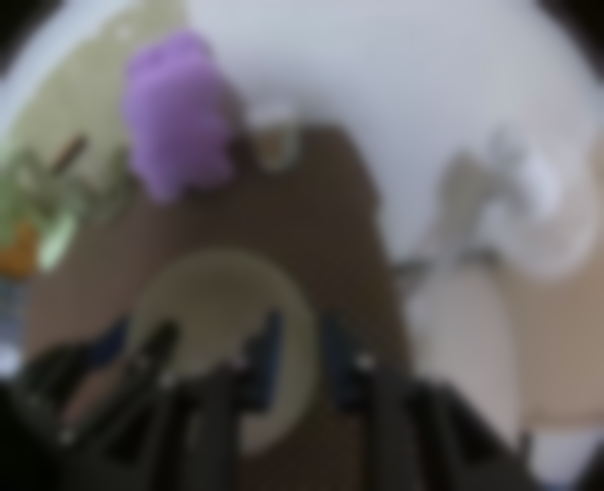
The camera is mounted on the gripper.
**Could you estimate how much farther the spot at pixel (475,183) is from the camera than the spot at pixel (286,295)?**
32.4 centimetres

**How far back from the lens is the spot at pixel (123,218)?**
26.7 centimetres

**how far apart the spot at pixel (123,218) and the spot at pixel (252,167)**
20.8 centimetres

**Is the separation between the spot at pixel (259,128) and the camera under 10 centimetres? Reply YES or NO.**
NO

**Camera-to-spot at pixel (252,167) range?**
27.5 centimetres

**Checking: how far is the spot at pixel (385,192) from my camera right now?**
47.7 centimetres

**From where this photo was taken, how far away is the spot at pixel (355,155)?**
31.2 centimetres

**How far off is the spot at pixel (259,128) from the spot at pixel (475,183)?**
54.7 centimetres

